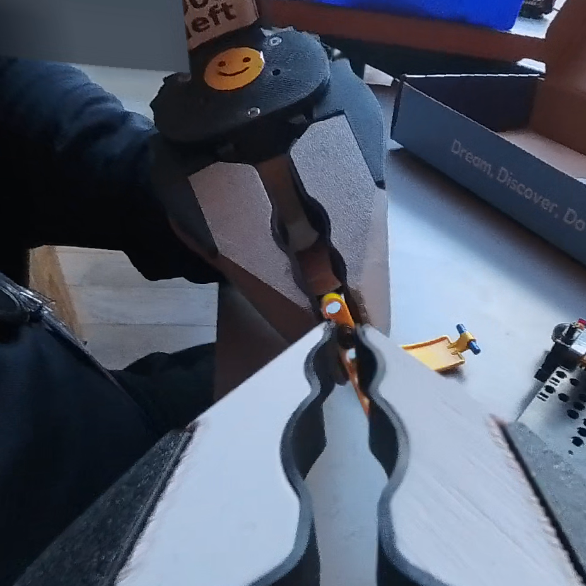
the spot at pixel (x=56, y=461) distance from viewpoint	21.7 centimetres
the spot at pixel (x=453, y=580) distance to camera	6.1 centimetres
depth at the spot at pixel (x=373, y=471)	22.8 centimetres
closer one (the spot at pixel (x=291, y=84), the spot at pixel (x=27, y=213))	the spot at pixel (x=291, y=84)
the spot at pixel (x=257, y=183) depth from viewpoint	19.9 centimetres
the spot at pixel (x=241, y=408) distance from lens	10.1 centimetres
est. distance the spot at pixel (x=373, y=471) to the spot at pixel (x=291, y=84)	16.9 centimetres
